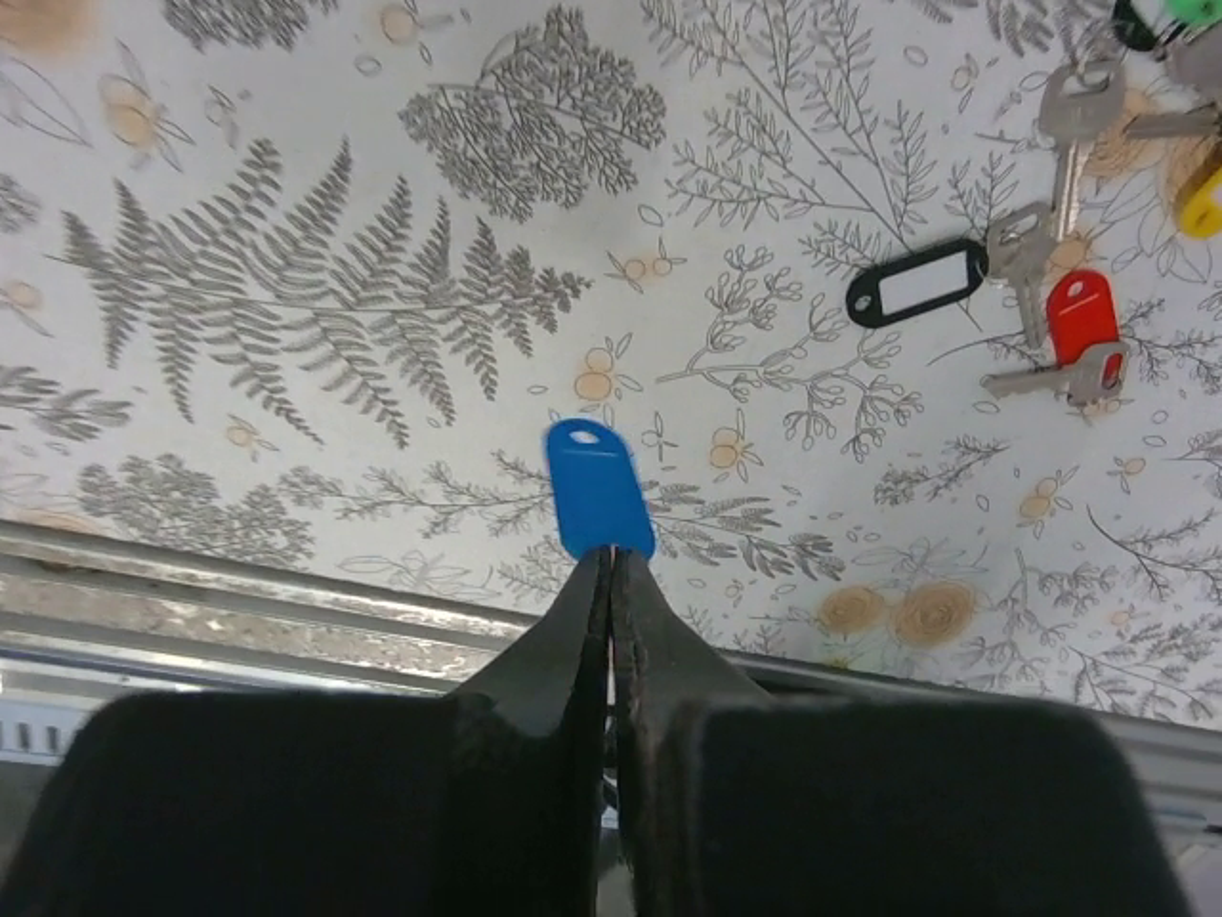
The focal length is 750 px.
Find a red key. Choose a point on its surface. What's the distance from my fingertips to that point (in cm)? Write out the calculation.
Where the fingertips would meet: pixel (614, 560), depth: about 14.9 cm
Red key: pixel (1079, 304), depth: about 26.3 cm
Forward = object depth - fingertip depth = 26.3 - 14.9 = 11.4 cm
Right of the fingertips: about 16.5 cm
Down from the fingertips: about -7.6 cm
Distance = sqrt(forward^2 + right^2 + down^2) = sqrt(11.4^2 + 16.5^2 + (-7.6)^2) = 21.4 cm
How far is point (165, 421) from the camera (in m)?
0.25
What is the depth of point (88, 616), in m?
0.29
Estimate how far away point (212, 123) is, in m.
0.21
